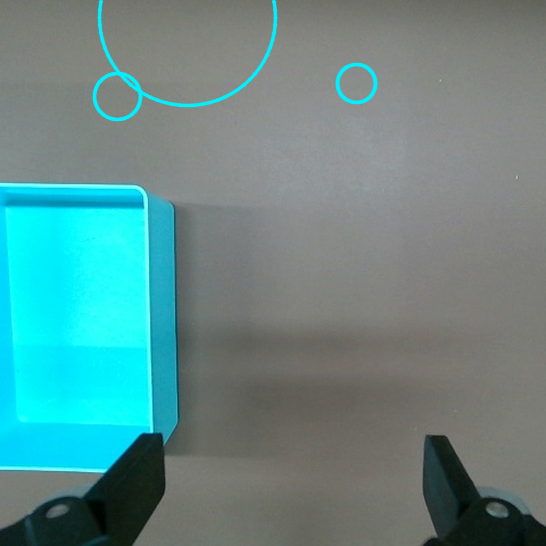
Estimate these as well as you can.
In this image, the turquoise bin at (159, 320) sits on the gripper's left.
